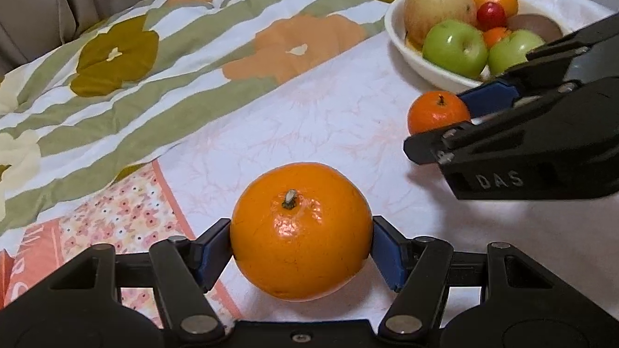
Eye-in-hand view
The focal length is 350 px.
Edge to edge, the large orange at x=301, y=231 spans 5.6 centimeters.
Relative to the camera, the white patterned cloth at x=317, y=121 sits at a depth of 26.9 centimeters.
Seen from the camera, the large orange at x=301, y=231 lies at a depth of 12.0 centimeters.
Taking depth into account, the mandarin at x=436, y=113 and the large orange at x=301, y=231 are 11.3 centimeters apart.
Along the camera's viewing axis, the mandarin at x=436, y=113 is 18.7 centimeters out.
